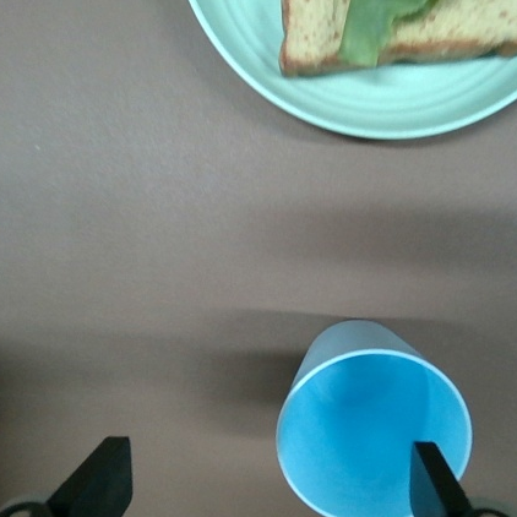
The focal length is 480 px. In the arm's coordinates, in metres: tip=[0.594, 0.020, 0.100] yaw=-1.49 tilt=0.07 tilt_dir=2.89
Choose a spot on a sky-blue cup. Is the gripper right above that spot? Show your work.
Sky-blue cup: pixel (366, 397)
Going straight down, the gripper lands at: (278, 425)
Error right in the picture ≈ 0.045 m
Error up in the picture ≈ -0.018 m, after correcting for the viewing angle (in raw pixels, the point is above the landing spot)
Picture right, in the arm's axes = (cos(yaw), sin(yaw)) = (cos(-1.49), sin(-1.49)) = (0.081, -0.997)
Picture up, in the arm's axes = (-sin(yaw), cos(yaw)) = (0.997, 0.081)
Move = error right × picture right + error up × picture up = 0.045 × (0.081, -0.997) + (-0.018) × (0.997, 0.081) = (-0.014, -0.046) m
Goal = tip + move = (0.594, 0.020) + (-0.014, -0.046) = (0.580, -0.026) m
Distance to move = √((-0.014)² + (-0.046)²) = 0.048 m
Lined up (within 0.02 m)? 0.048 ≥ 0.02, so no
